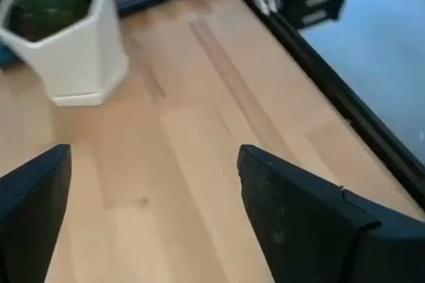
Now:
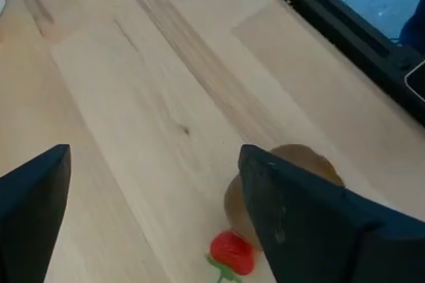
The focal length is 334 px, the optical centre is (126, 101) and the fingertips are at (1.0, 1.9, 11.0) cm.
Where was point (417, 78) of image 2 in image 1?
out of view
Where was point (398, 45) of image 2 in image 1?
out of view
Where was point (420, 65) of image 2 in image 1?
out of view
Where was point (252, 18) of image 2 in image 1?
[321, 128]
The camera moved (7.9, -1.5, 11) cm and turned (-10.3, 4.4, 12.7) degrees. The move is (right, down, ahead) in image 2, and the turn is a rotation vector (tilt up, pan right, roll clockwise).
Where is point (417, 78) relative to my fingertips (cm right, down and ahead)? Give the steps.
Same point in image 1: out of view, so can't triangulate
Depth: about 19.3 cm
Right of the camera: about 17.1 cm
Down from the camera: about -1.4 cm
Offset = (right, down, depth) - fingertips = (17.1, -1.4, 19.3) - (1.0, 1.9, 11.0) = (16.1, -3.3, 8.3) cm
Would closing now pinch that exact spot? no
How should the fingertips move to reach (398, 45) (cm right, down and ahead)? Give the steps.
Same point in image 1: out of view, so can't triangulate
Depth: about 21.7 cm
Right of the camera: about 18.0 cm
Down from the camera: about -3.7 cm
Offset = (right, down, depth) - fingertips = (18.0, -3.7, 21.7) - (1.0, 1.9, 11.0) = (17.0, -5.6, 10.7) cm
Would closing now pinch that exact spot? no
